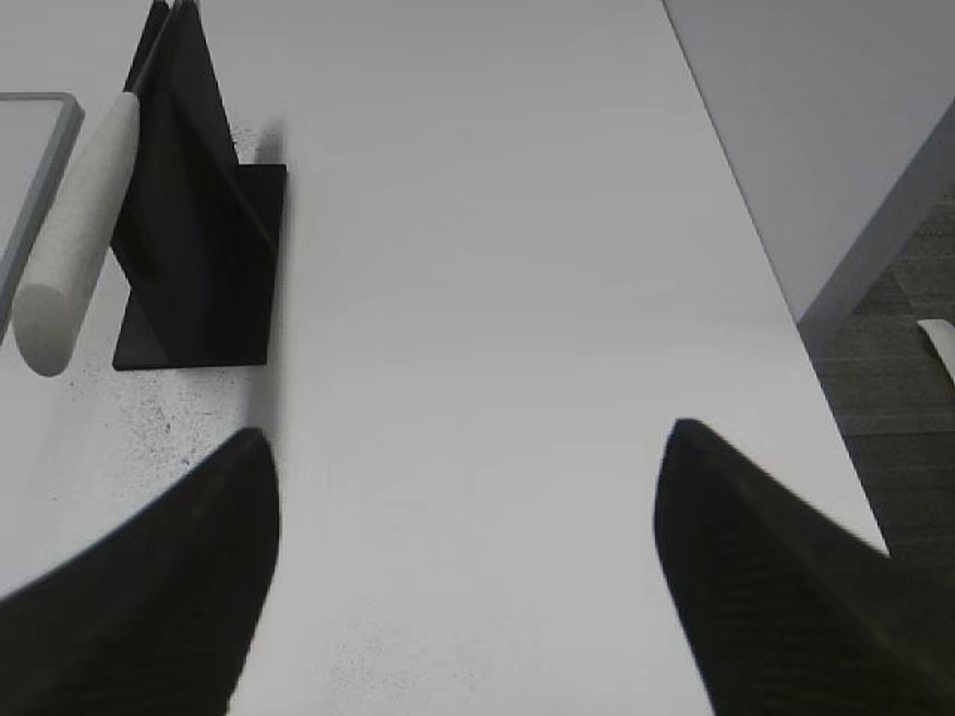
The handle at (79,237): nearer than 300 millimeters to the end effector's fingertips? Yes
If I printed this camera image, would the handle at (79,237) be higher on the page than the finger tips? Yes
